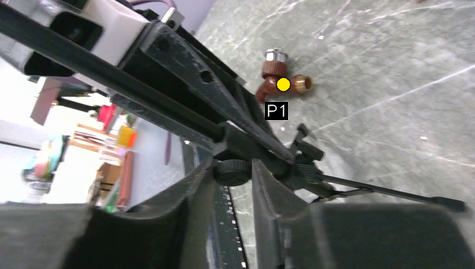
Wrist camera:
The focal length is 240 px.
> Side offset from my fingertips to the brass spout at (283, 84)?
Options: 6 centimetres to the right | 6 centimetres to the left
6 centimetres to the right
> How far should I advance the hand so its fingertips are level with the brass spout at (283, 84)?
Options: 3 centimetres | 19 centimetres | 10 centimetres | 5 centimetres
19 centimetres
